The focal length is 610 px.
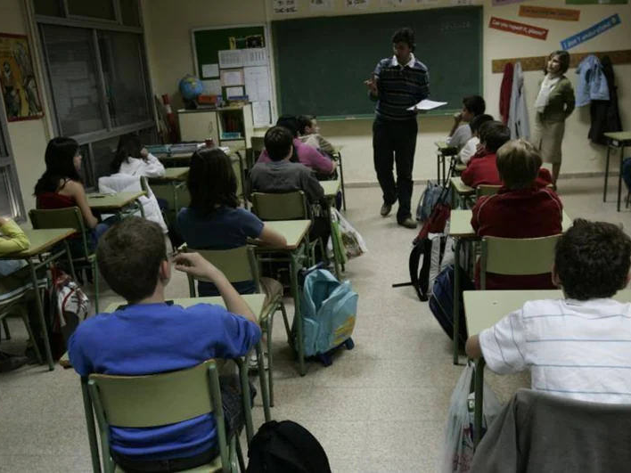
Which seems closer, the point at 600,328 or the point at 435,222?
the point at 600,328

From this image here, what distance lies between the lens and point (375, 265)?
4.64 metres

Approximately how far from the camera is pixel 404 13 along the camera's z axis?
7.01 m

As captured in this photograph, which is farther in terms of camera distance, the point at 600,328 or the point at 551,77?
the point at 551,77

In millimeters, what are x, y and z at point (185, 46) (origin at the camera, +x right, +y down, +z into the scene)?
(-1587, -2324, 7479)

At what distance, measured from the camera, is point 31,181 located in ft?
16.0

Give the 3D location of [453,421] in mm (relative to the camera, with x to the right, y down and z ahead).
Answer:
(419, 564, 1865)

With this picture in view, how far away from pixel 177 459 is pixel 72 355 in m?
0.38

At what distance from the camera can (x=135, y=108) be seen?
688 cm

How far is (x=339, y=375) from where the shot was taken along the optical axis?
300 cm

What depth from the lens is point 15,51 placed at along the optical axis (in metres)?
4.71

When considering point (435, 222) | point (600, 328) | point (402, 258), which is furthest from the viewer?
point (402, 258)

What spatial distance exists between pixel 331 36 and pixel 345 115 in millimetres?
929

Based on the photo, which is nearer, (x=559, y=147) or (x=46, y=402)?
(x=46, y=402)

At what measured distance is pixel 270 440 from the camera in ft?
5.75

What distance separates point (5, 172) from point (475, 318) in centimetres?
404

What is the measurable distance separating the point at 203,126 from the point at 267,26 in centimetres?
144

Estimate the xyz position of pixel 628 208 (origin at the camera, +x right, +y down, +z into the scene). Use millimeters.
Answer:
(2950, -260, 5779)

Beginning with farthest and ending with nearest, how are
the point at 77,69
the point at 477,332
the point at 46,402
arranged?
the point at 77,69, the point at 46,402, the point at 477,332

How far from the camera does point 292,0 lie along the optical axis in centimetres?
715

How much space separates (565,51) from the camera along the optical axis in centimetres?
674

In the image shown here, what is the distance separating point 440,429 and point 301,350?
795 millimetres

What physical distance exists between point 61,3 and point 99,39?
687mm
